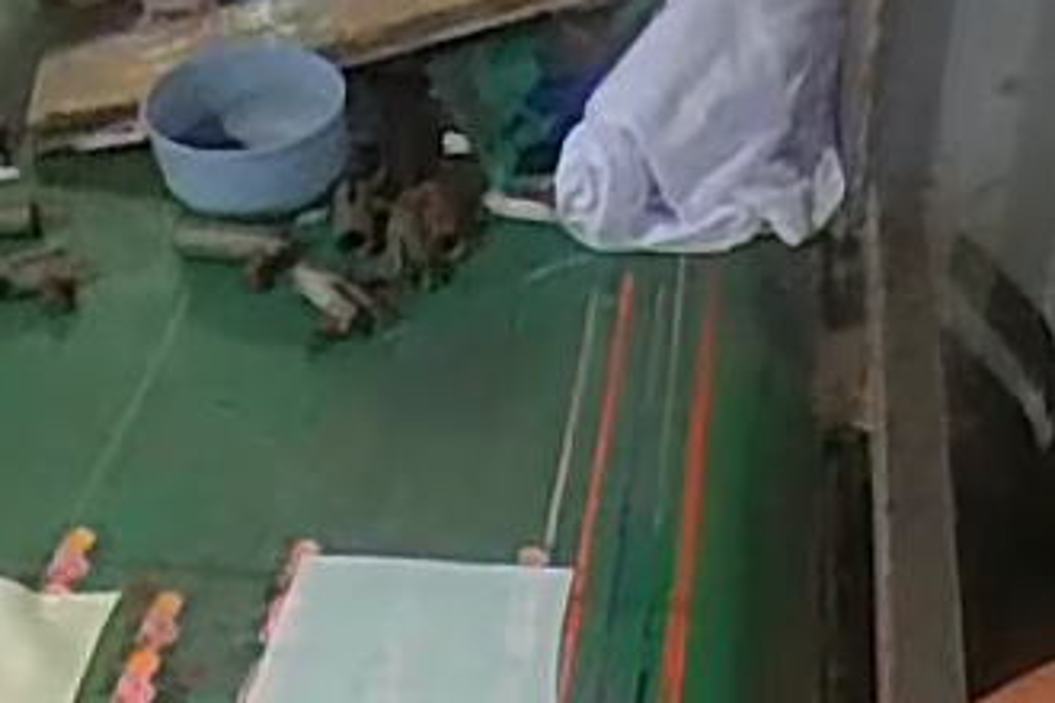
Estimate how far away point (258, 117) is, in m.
1.00
